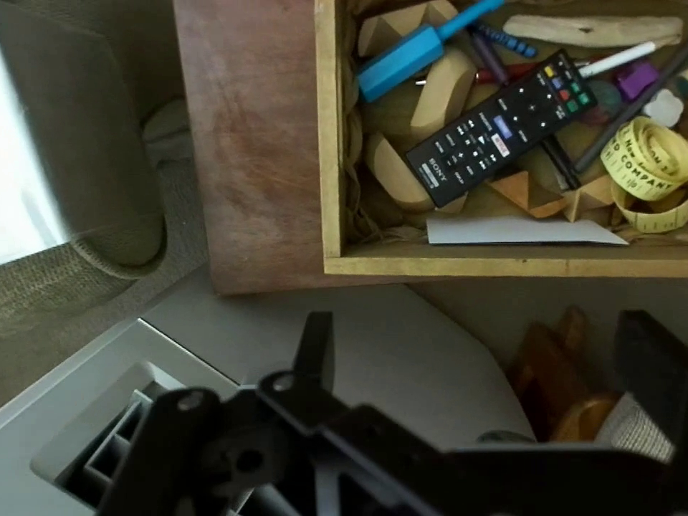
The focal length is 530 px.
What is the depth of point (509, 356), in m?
1.069
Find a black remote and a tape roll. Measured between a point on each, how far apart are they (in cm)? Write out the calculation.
Black remote: at (535, 106), depth ~ 36.2 cm
Tape roll: at (650, 158), depth ~ 36.4 cm
Gap in the image plane ~ 8.8 cm
Depth gap = 36.4 - 36.2 = 0.2 cm
Straight-line distance = sqrt(gap in the image plane**2 + depth gap**2) = sqrt(8.8**2 + 0.2**2) = 8.8 cm
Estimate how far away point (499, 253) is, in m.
0.326
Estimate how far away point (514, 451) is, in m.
0.097
